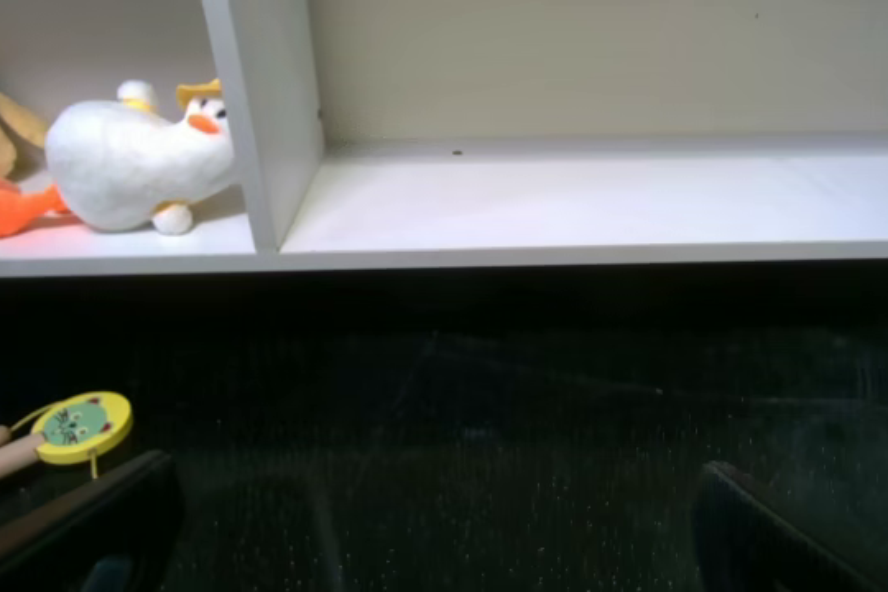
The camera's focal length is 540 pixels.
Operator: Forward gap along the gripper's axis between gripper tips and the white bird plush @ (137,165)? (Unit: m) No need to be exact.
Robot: The axial distance from the jaws to the white bird plush @ (137,165) is 0.23 metres.
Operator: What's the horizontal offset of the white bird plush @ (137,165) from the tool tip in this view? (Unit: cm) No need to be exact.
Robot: The off-center distance of the white bird plush @ (137,165) from the gripper centerline is 18 centimetres to the left.
